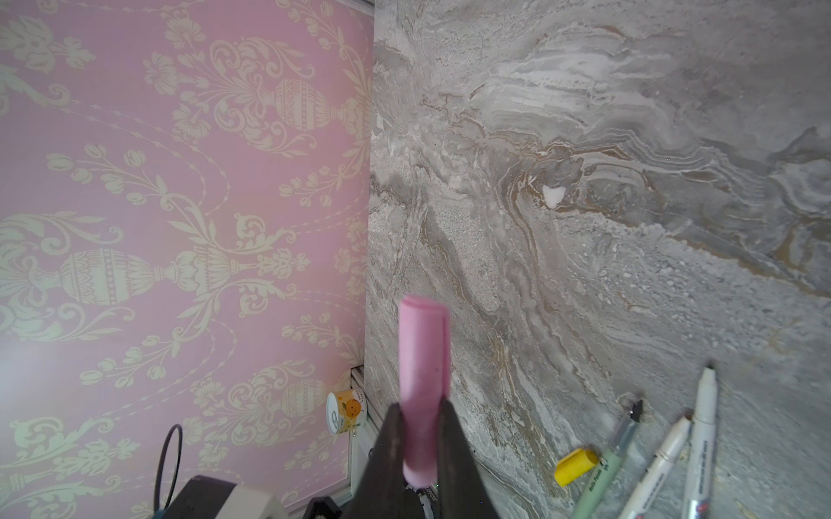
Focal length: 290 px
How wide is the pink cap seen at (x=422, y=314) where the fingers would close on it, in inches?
Approximately 0.6 inches.
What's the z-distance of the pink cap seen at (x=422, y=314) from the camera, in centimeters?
That's 8.5 centimeters.
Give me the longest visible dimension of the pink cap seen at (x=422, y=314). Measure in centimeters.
around 5.8 centimeters
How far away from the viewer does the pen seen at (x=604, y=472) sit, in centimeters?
The depth is 21.3 centimeters.
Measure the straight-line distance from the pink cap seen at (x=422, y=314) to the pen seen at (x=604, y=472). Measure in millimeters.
Roughly 229 millimeters in a straight line.
